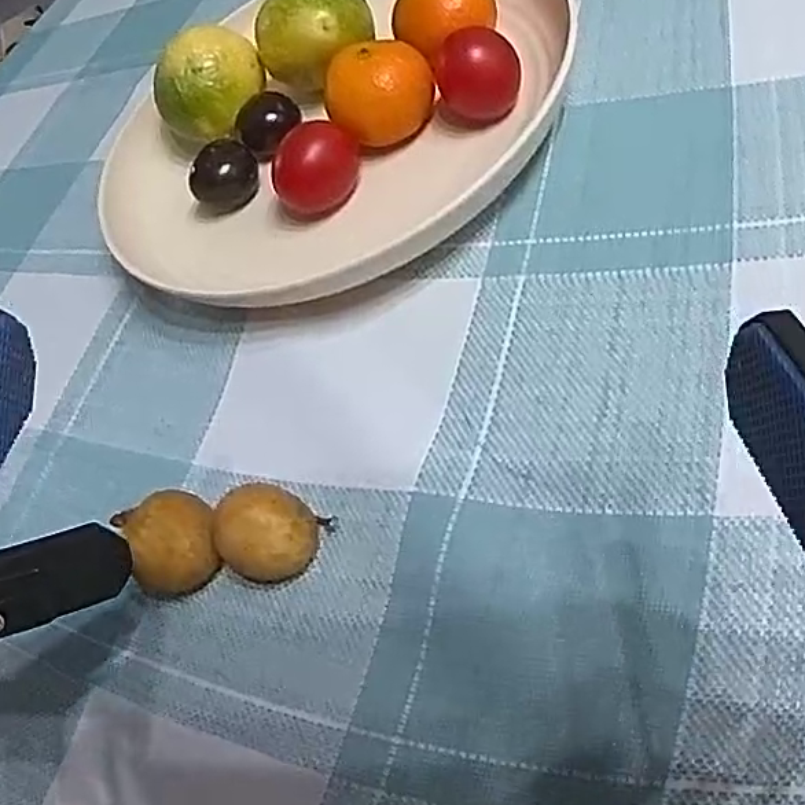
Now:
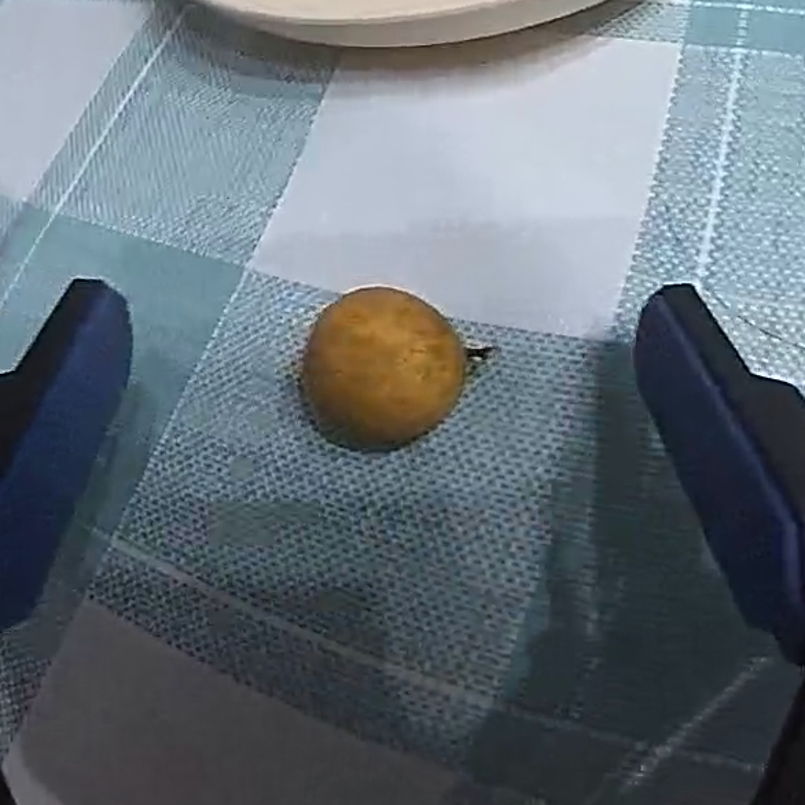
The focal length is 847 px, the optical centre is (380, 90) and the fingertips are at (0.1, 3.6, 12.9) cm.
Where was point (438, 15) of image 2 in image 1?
[311, 280]
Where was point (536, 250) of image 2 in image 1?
[373, 441]
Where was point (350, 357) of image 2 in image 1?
[241, 531]
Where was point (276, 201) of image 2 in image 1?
[210, 420]
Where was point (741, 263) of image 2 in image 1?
[510, 431]
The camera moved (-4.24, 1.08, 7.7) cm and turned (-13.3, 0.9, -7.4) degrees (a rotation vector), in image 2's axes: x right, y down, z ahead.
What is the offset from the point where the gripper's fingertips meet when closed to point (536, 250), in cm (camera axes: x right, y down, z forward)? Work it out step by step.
Match in image 1: (373, 441)
Lens distortion: large, but it mostly cancels out here
With the camera's turn undone = (373, 441) rotated by (13.3, -0.9, 7.4) degrees = (330, 224)
Shift in x = 330 − 536 = -206 px
Pixels from centre = 330 − 380 = -50 px
Depth = (focal length × move right − pixels from centre × move ahead) / shift = (847 × (-4.24) − (-50) × 7.7) / (-206) = (-3591.28 − (-385)) / (-206) = -3206.28 / (-206) = 15.6 cm
Right of the camera = (x − centre x) × depth / focal length = (536 − 380) × 15.6 / 847 = 2.9 cm
Down from the camera = (y − centre y) × depth / focal length = (250 − 90) × 15.6 / 847 = 2.9 cm
From the fingertips = (right, down, depth) − fingertips = (2.9, 2.9, 15.6) − (0.1, 3.6, 12.9) = (2.8, -0.7, 2.7) cm
Between the fingers? no
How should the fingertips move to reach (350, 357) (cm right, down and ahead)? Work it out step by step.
Match in image 1: (241, 531)
Lens distortion: too large to triangulate
Estimated depth ≈ 12.6 cm
Right of the camera = (x − centre x) × depth / focal length = (350 − 380) × 12.6 / 847 = -0.4 cm
Down from the camera = (y − centre y) × depth / focal length = (357 − 90) × 12.6 / 847 = 4.0 cm
From the fingertips = (right, down, depth) − fingertips = (-0.4, 4.0, 12.6) − (0.1, 3.6, 12.9) = (-0.5, 0.4, -0.3) cm
Between the fingers? yes
